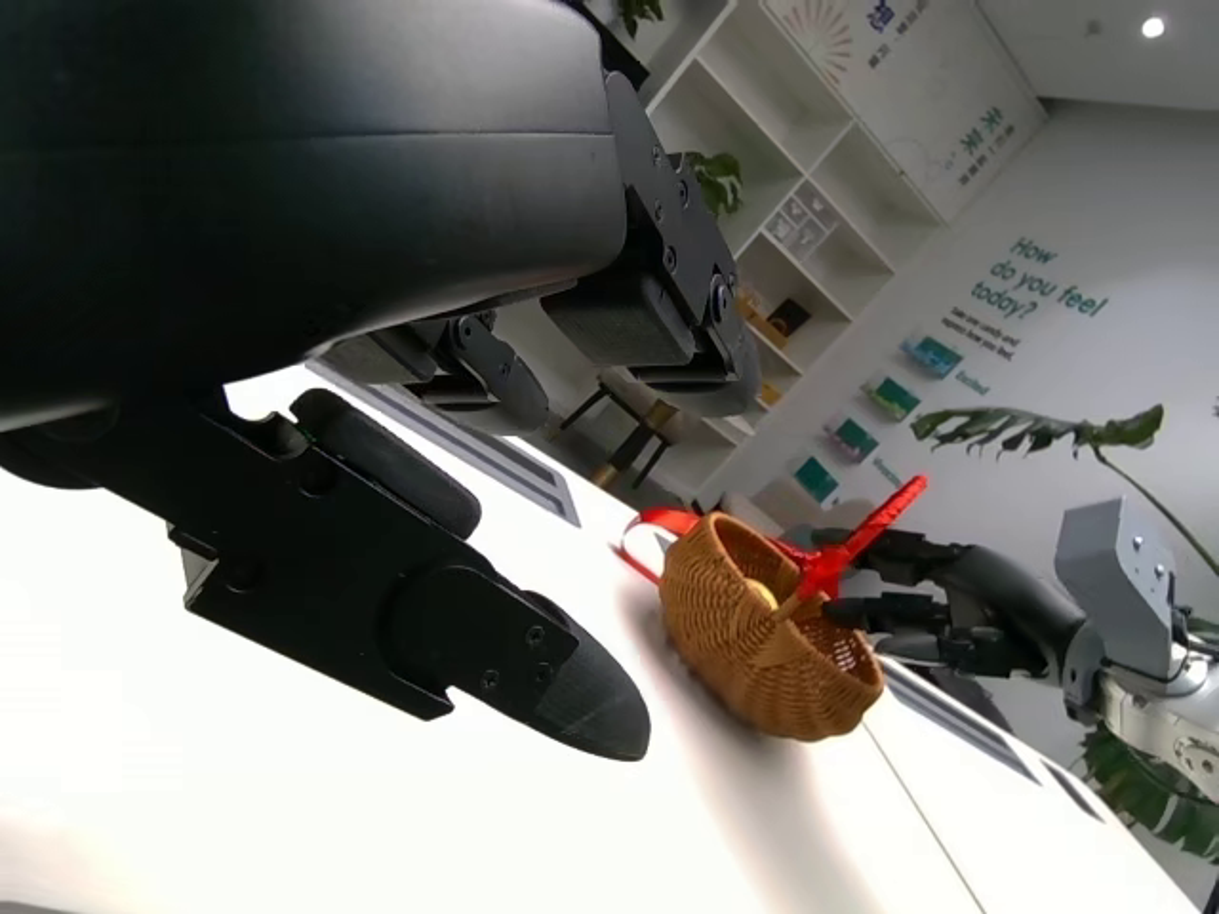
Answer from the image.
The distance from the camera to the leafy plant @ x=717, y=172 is 3.7 m.
